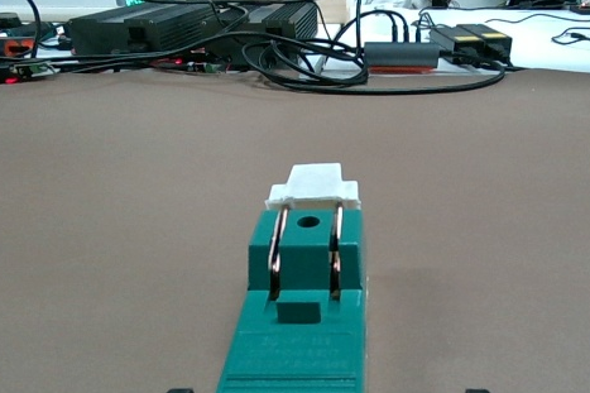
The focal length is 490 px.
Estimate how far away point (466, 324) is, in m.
0.210
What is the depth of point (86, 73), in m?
0.599
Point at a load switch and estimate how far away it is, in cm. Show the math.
Position in the image: (293, 374)
Endpoints: (232, 342), (366, 344)
Apparent span = √((366 - 232)² + (344 - 342)²) = 134 px
Actual span ≈ 4.3 cm
Depth = focal length · actual span / apparent span = 490 · 4.3 / 134 = 15.7 cm
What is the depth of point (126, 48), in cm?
64.1
